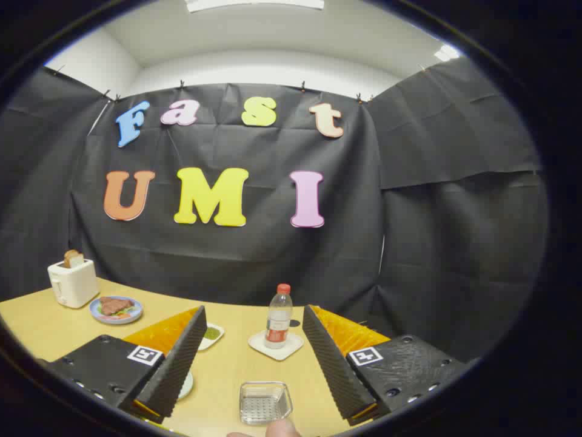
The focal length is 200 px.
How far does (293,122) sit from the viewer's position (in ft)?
3.074

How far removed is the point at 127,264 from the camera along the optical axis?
0.661 meters

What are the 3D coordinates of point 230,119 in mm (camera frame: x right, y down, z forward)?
(-293, -595, 853)

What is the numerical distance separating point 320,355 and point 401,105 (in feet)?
3.990

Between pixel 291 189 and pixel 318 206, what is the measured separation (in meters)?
0.158

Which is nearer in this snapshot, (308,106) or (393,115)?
(393,115)

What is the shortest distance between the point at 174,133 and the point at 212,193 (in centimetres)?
43.7

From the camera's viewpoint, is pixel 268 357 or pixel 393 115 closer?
pixel 268 357

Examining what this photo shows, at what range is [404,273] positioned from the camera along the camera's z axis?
29.16 inches

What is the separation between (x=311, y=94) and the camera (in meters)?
0.974

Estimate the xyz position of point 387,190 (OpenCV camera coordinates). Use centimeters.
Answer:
(50.5, -16.4, 92.1)

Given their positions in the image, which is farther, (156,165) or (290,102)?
(290,102)

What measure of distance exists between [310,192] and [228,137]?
20.23 inches

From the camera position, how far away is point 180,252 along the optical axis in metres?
0.759

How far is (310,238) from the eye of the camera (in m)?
0.928

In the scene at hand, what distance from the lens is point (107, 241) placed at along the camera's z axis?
2.050ft

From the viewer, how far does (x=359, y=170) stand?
0.952 meters

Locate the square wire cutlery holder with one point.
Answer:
(265, 401)
